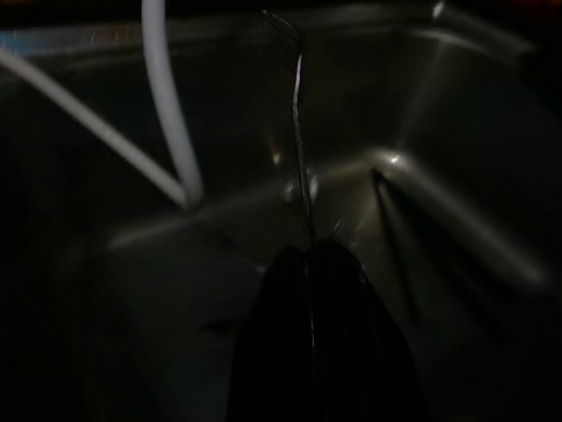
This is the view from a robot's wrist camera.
> Find the depth of the point at (476, 56).
46 cm
> What is the depth value of the point at (507, 54)?
45 cm
> If you measured straight from the point at (130, 243) to the point at (476, 56) with a ruler, what would you get?
43 cm
